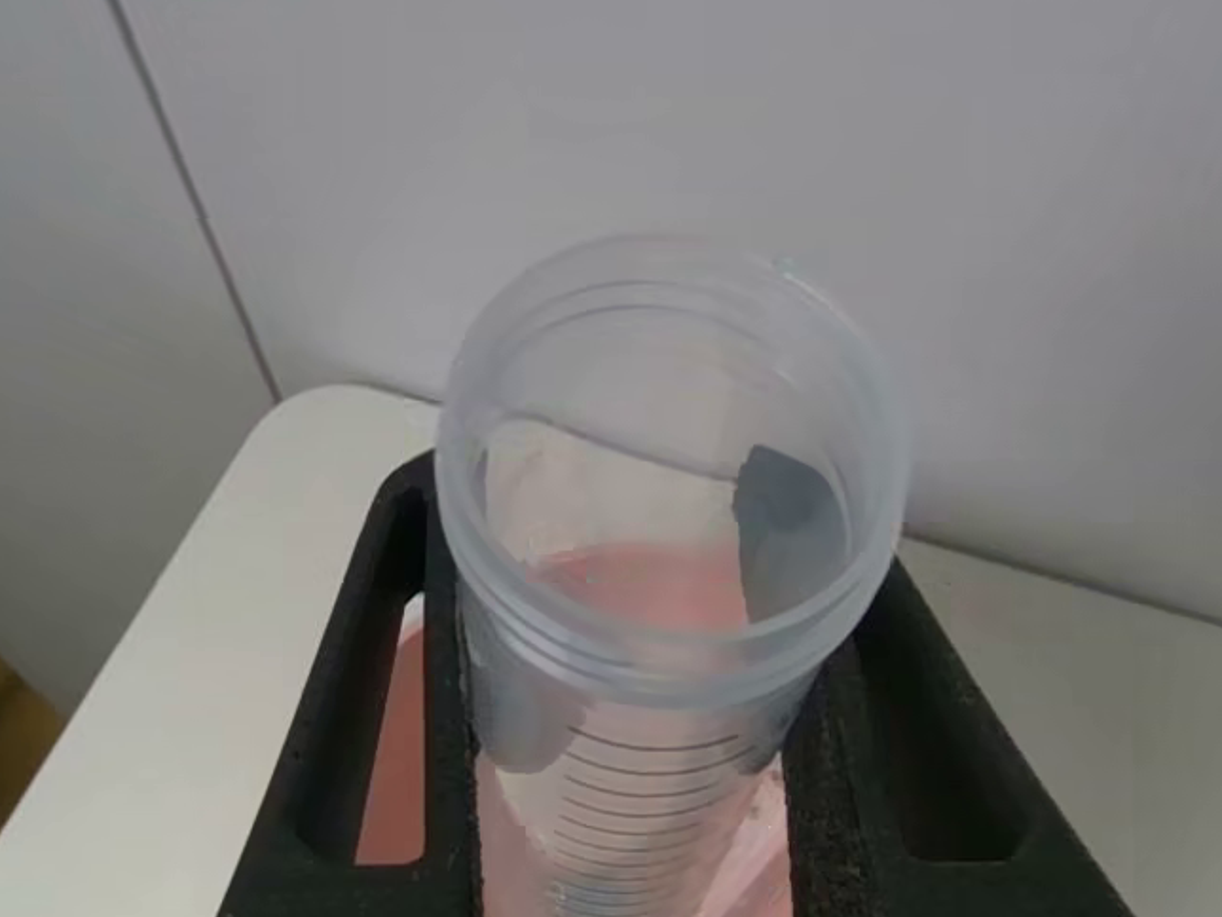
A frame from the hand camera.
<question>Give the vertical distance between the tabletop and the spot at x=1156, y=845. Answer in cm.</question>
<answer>0.0 cm.</answer>
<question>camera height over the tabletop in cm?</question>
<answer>32.2 cm.</answer>
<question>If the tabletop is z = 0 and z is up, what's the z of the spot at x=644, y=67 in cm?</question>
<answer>14.8 cm.</answer>
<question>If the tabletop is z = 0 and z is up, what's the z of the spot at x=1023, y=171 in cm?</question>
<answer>14.0 cm.</answer>
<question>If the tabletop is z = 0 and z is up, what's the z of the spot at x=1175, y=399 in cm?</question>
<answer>8.5 cm.</answer>
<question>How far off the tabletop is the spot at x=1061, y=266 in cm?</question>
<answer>11.7 cm.</answer>
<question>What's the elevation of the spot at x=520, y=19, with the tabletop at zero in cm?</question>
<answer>15.5 cm.</answer>
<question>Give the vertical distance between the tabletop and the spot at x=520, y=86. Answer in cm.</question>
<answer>13.8 cm.</answer>
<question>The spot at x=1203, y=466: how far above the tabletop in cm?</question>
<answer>6.5 cm.</answer>
